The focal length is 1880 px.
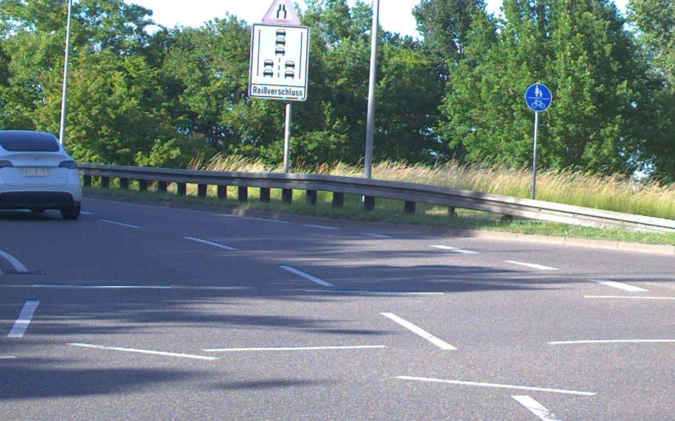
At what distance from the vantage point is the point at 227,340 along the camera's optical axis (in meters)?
15.3

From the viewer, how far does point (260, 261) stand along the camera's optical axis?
24.6 metres

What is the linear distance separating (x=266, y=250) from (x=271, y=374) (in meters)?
13.5

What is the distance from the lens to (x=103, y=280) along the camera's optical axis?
2115 cm

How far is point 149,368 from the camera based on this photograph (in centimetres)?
1340

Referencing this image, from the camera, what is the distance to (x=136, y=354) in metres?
14.3

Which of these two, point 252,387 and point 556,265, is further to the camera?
point 556,265

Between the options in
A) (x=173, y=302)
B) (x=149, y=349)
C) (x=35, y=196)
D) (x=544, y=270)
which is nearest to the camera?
(x=149, y=349)

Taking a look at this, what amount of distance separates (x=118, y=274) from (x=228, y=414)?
11.1m

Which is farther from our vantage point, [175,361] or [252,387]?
[175,361]

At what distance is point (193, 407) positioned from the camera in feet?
37.7

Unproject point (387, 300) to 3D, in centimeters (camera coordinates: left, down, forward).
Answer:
(-52, 92, 1923)

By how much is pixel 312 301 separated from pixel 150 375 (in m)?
6.05

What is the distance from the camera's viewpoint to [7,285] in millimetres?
19982

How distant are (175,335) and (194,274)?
6.75 m

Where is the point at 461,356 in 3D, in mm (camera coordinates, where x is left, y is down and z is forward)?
(-970, 1133, 14672)

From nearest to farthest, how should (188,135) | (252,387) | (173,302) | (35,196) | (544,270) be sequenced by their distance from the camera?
(252,387), (173,302), (544,270), (35,196), (188,135)

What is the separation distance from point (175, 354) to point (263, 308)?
387 cm

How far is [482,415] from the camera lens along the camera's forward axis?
1147 centimetres

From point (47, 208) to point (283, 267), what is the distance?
11.4 metres

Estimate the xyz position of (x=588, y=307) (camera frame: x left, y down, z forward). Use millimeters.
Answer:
(-2580, 993, 19241)

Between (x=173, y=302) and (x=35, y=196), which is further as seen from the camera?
(x=35, y=196)

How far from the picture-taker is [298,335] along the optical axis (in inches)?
629
